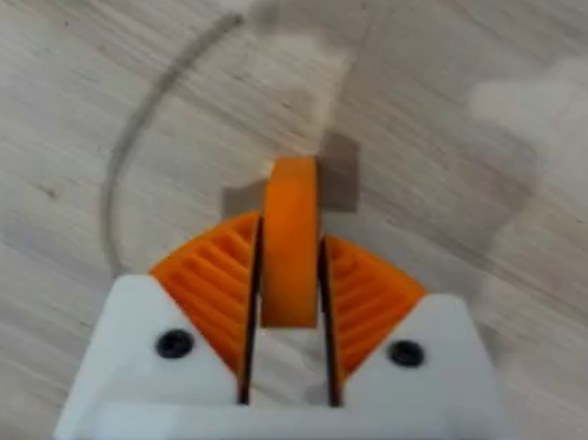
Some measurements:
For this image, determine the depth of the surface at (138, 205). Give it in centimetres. 25.5 cm
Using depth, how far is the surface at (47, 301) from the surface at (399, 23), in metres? 0.229 m
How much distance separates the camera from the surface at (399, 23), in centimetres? 22.1 cm
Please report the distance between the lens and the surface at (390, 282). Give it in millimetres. 173 mm
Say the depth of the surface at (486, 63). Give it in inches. 8.9 in
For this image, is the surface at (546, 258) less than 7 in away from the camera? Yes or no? No
